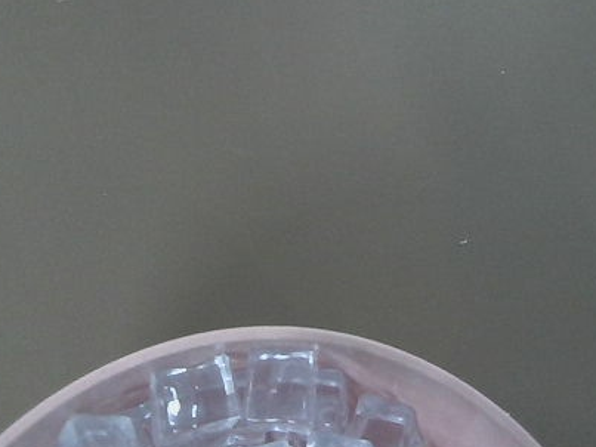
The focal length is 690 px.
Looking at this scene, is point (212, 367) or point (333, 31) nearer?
point (212, 367)

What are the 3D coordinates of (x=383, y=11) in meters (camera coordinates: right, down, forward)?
(0.039, -0.097, 0.309)

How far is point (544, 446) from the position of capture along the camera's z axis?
0.939 ft

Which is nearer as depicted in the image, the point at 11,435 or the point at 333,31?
the point at 11,435

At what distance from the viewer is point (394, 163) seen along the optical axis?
0.983ft

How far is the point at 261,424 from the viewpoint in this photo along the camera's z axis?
0.717 feet

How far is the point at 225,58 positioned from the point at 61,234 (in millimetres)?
102

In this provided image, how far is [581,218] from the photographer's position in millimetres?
301

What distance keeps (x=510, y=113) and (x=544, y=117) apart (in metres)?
0.016

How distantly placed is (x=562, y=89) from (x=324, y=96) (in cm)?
11.0

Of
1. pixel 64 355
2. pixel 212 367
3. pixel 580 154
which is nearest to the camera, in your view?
pixel 212 367

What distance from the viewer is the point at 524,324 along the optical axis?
293mm

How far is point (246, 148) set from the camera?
0.973ft

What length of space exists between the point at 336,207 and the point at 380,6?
3.76 inches

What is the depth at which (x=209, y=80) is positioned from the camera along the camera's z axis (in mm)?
300

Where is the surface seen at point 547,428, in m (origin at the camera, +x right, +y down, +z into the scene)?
(0.105, 0.086, 0.287)

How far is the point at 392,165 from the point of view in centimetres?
30.0

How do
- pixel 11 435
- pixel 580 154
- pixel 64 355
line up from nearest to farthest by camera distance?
pixel 11 435
pixel 64 355
pixel 580 154

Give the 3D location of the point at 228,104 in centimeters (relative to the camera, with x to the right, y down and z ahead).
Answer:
(-3.0, -5.2, 29.9)

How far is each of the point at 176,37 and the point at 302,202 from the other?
9.1 centimetres

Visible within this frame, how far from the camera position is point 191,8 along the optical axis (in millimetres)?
304

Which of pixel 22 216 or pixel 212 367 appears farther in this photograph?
pixel 22 216

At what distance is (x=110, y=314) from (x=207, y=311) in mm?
39
